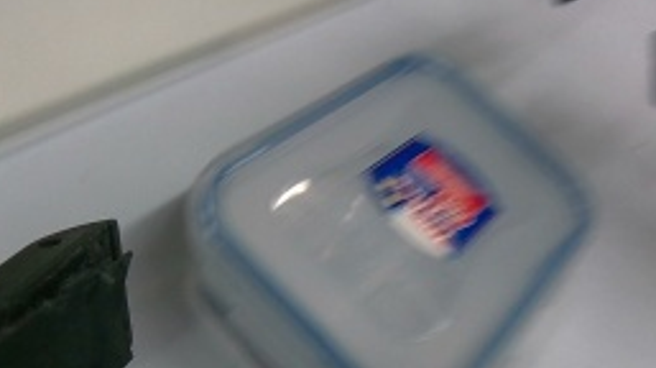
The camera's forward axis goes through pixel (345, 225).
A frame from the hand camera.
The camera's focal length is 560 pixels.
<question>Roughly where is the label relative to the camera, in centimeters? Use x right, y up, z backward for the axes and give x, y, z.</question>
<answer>[2.8, 0.7, -16.7]</answer>
